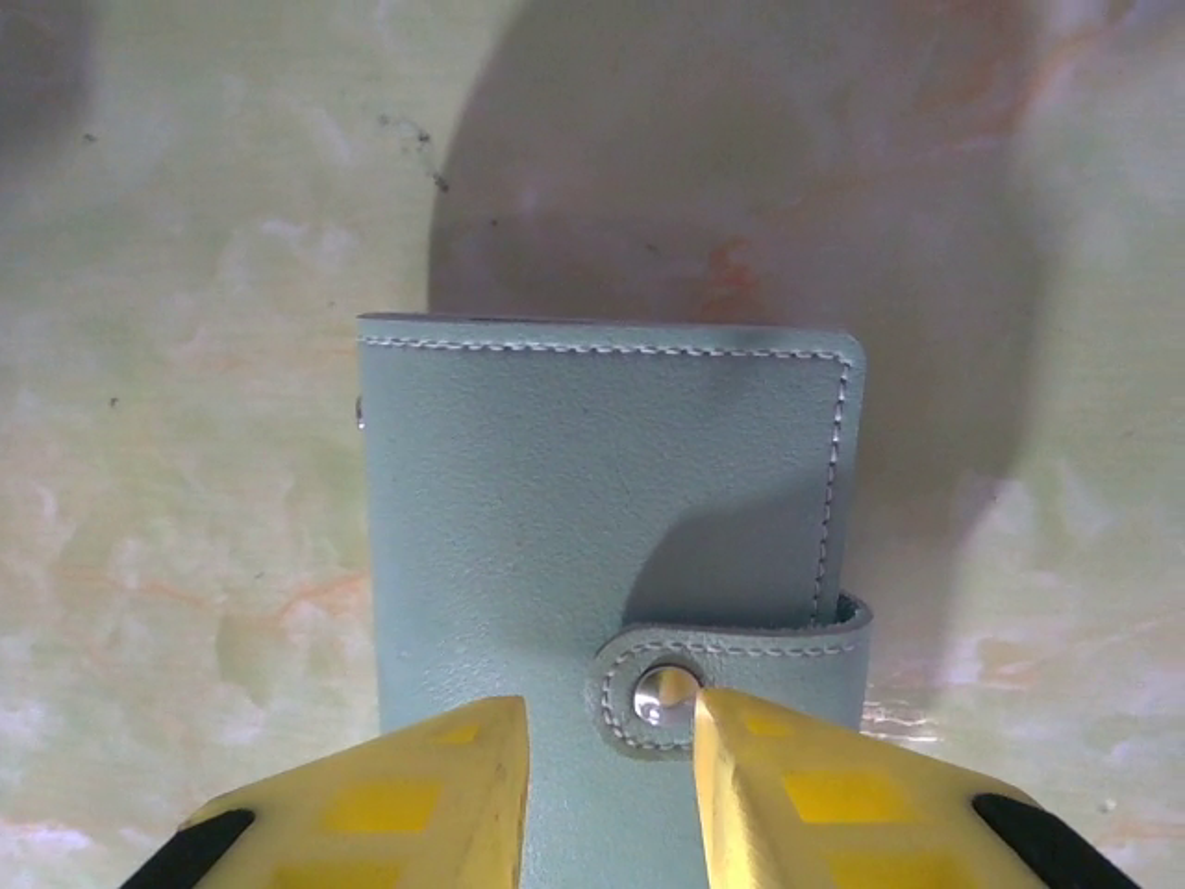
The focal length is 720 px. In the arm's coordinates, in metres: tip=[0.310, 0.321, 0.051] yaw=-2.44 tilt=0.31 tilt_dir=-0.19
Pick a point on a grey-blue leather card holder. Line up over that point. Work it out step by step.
Grey-blue leather card holder: pixel (611, 500)
Going straight down, the gripper lands at: (625, 687)
Error right in the image ≈ -0.002 m
Error up in the image ≈ 0.027 m
Image right, in the arm's axes = (cos(yaw), sin(yaw)) = (cos(-2.44), sin(-2.44)) = (-0.764, -0.645)
Image up, in the arm's axes = (-sin(yaw), cos(yaw)) = (0.645, -0.764)
Move = error right × image right + error up × image up = -0.002 × (-0.764, -0.645) + 0.027 × (0.645, -0.764) = (0.019, -0.019) m
Goal = tip + move = (0.310, 0.321) + (0.019, -0.019) = (0.329, 0.302) m
Length of the move = √(0.019² + (-0.019)²) = 0.027 m
Already lined up (within 0.02 m)? 0.027 ≥ 0.02, so no
